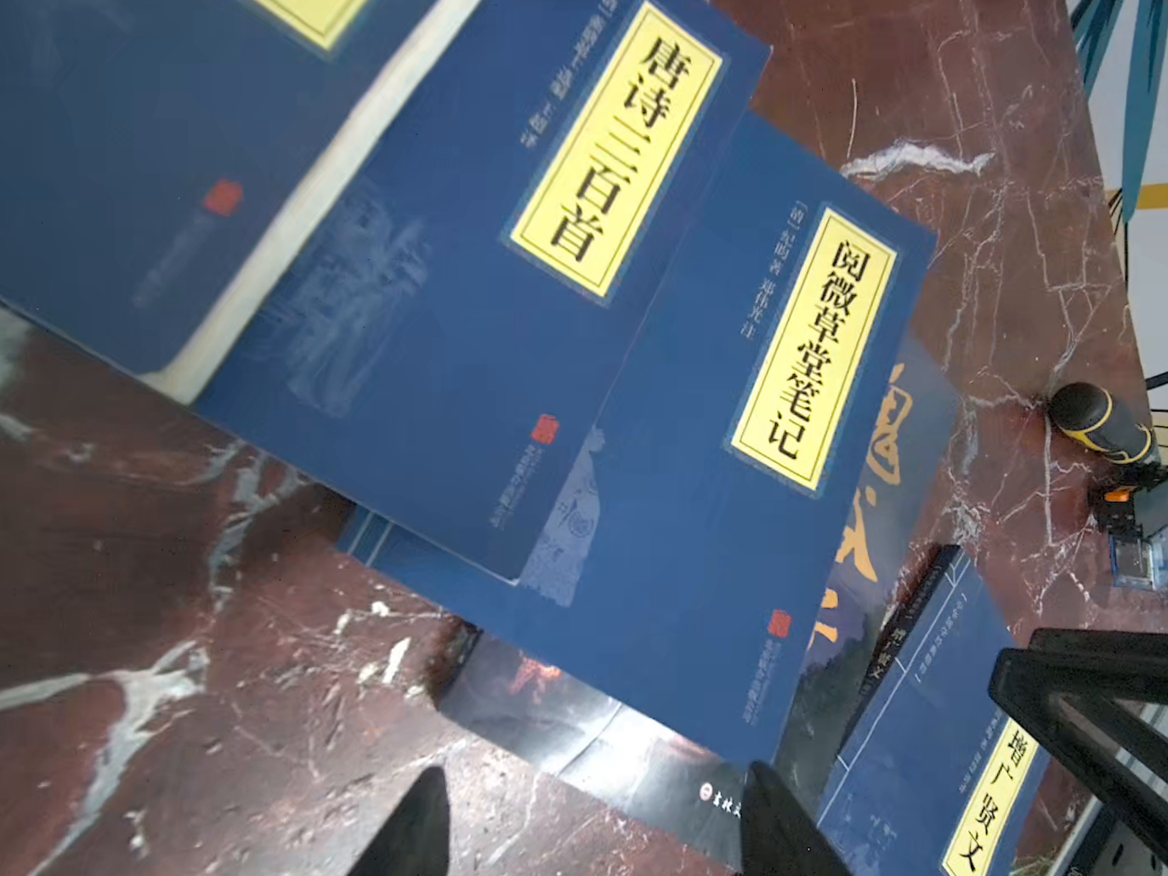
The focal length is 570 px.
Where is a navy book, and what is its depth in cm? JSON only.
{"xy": [666, 599], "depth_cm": 16.4}
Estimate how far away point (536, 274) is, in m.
0.160
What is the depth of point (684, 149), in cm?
18.0
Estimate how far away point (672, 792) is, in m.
0.187
